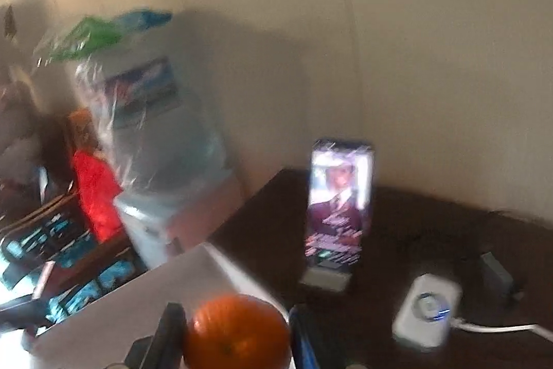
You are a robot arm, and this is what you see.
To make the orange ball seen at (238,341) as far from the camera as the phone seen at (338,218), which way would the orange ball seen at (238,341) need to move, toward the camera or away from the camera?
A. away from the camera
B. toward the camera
A
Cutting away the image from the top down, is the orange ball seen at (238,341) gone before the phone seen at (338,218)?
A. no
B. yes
A
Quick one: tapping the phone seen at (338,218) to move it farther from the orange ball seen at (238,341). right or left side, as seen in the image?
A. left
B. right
A
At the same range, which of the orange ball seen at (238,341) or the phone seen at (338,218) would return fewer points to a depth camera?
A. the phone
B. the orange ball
B
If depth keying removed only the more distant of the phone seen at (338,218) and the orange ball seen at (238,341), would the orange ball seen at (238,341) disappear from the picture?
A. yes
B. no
B
